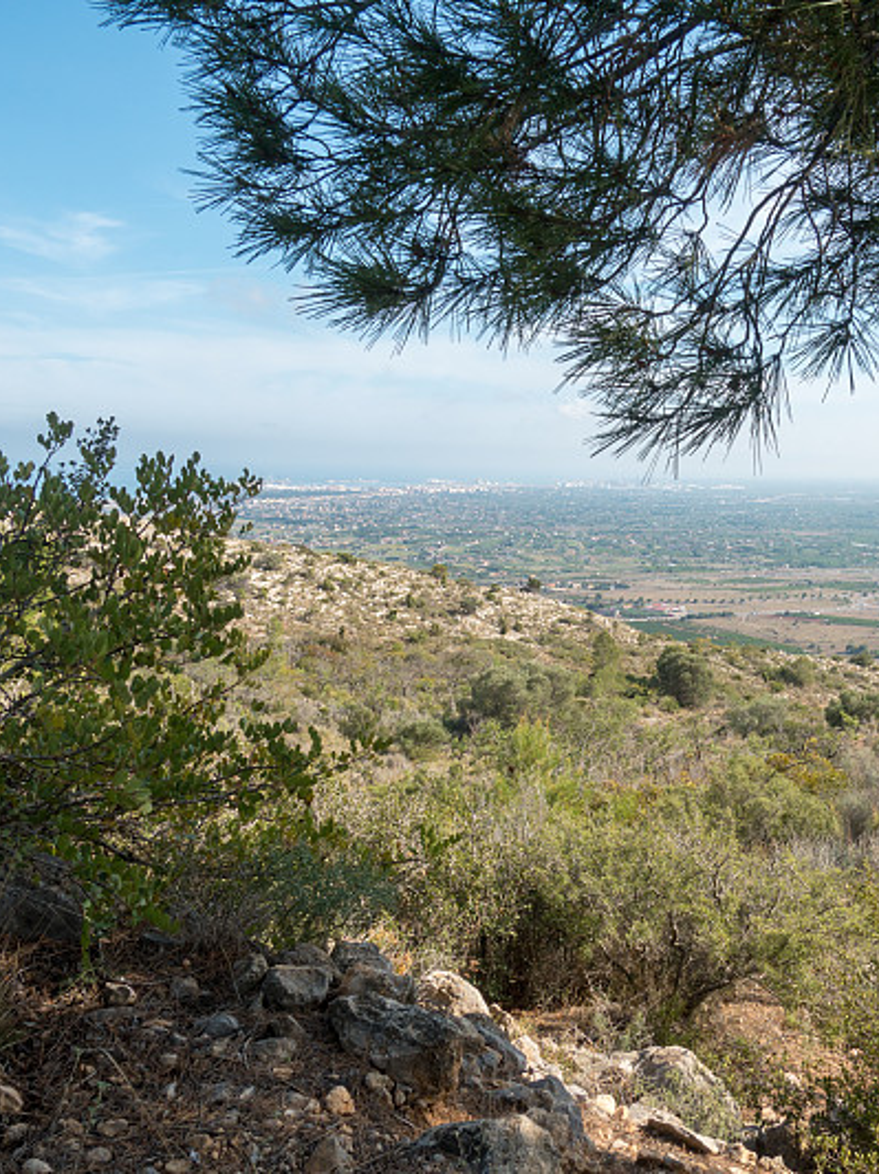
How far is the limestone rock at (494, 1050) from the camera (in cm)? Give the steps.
Endpoints: (484, 1014), (503, 1079)
Real size ≈ 23.2 cm
Apparent size = √((503 − 484)² + (1079 − 1014)²) = 68 px
Focal length ≈ 780 px
Distance = focal length × real size / apparent size = 780 × 23.2 / 68 = 266.1 cm
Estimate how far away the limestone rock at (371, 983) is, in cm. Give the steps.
Endpoints: (340, 978), (414, 987)
Real size ≈ 25.7 cm
Apparent size = √((414 − 340)² + (987 − 978)²) = 75 px
Distance = focal length × real size / apparent size = 780 × 25.7 / 75 = 267.3 cm
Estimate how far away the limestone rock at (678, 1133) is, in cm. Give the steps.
Endpoints: (646, 1118), (723, 1149)
Real size ≈ 29.8 cm
Apparent size = √((723 − 646)² + (1149 − 1118)²) = 83 px
Distance = focal length × real size / apparent size = 780 × 29.8 / 83 = 280.0 cm
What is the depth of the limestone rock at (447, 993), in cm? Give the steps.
Endpoints: (416, 984), (489, 1009)
Real size ≈ 32.0 cm
Apparent size = √((489 − 416)² + (1009 − 984)²) = 77 px
Distance = focal length × real size / apparent size = 780 × 32.0 / 77 = 324.2 cm
